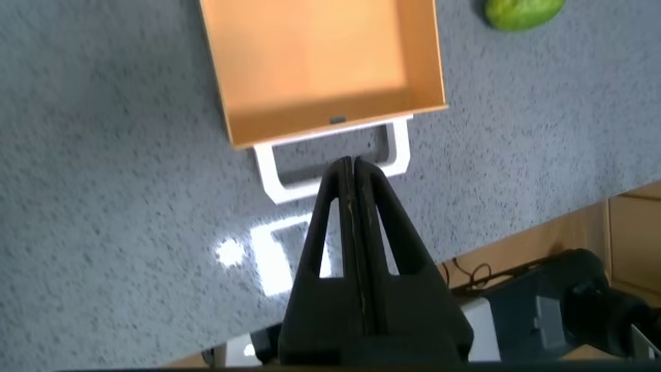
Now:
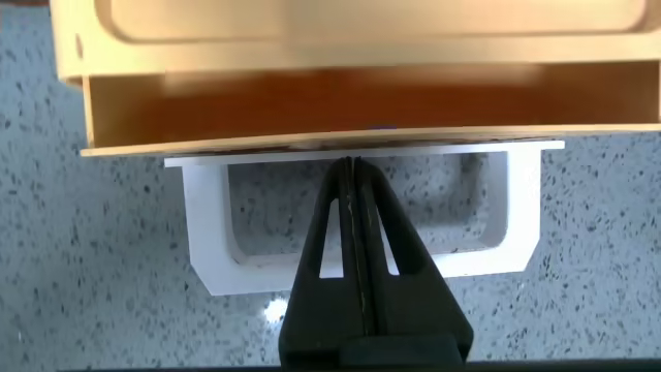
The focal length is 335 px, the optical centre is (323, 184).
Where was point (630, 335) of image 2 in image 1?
[455, 76]
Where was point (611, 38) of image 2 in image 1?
out of view
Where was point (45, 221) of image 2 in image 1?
[122, 24]
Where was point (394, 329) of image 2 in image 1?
on the gripper
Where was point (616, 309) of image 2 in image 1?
[447, 62]
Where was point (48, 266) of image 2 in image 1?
[128, 53]
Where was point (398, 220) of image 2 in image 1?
on the gripper
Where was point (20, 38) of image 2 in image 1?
out of view
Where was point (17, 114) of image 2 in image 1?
out of view
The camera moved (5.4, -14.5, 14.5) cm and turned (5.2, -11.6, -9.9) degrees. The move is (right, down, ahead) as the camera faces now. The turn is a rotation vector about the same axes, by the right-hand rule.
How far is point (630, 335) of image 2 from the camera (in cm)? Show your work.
Same point in image 1: (455, 76)
Lens distortion: small
Corrected for the turn = (455, 76) rotated by (-5.2, 11.6, 9.9) degrees = (553, 131)
Shift in y = 131 - 335 = -204 px
Pixels from centre = 131 - 184 = -53 px
Depth = (focal length * move down - pixels from centre * move ahead) / shift = (335 * (-14.5) - (-53) * 14.5) / (-204) = (-4857.5 - (-768.5)) / (-204) = -4089 / (-204) = 20.0 cm
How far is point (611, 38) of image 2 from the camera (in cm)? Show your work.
Same point in image 1: out of view, so can't triangulate
Depth ≈ 10.1 cm
